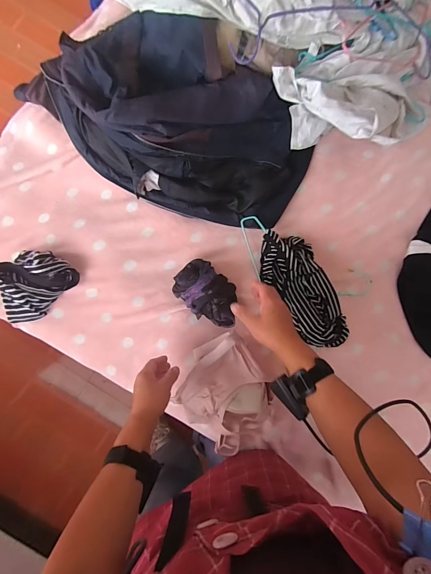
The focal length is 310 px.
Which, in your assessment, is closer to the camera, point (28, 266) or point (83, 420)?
point (28, 266)

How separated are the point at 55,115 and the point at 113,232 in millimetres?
284

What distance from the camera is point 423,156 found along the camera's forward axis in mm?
698

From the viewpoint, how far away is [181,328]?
654 mm

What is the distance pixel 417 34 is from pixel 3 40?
1465 mm

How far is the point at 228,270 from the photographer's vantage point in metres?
0.656

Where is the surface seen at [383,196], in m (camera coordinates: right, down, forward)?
(0.377, -0.203, 0.689)

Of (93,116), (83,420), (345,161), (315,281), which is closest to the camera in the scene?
(93,116)

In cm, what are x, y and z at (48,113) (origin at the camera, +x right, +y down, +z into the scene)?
(-36.1, -37.6, 64.9)

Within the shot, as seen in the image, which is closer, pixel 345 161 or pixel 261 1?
pixel 261 1

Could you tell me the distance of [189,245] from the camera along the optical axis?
0.652 metres

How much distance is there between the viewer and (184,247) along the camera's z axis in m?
0.651

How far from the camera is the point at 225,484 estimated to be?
57.6 cm

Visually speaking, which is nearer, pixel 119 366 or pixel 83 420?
pixel 119 366

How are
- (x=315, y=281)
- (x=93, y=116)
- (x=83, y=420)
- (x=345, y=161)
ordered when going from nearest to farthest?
(x=93, y=116) < (x=315, y=281) < (x=345, y=161) < (x=83, y=420)

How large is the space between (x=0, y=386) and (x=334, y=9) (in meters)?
1.566

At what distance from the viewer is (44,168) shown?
65.9 centimetres

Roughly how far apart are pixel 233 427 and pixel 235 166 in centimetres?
54.6

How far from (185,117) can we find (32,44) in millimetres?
1161

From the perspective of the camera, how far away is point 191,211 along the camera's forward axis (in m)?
0.621

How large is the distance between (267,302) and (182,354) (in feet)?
0.806

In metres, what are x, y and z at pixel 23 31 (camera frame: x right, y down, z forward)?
(-0.773, -1.032, 1.202)

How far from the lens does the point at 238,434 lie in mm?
660
